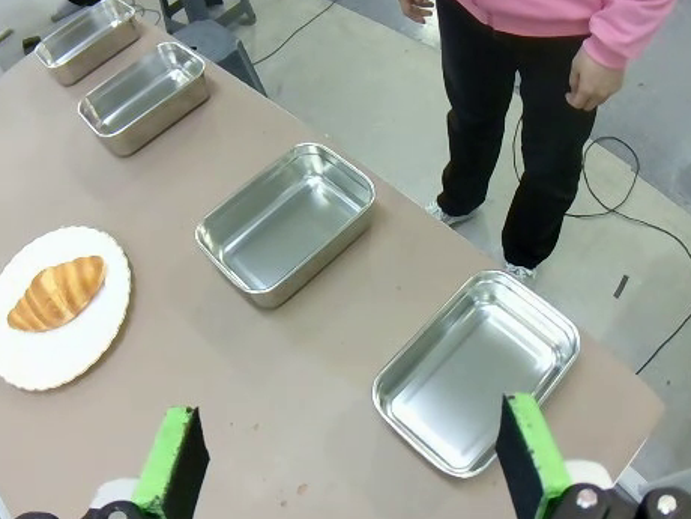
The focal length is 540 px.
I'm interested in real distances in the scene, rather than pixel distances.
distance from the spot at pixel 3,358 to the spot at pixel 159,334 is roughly 21.3cm
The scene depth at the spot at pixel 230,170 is 69.0cm.
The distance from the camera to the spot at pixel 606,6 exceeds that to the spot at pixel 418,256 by 9.9cm.
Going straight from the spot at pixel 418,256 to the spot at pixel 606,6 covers 50.6cm.
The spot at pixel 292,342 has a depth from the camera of 56.0cm.
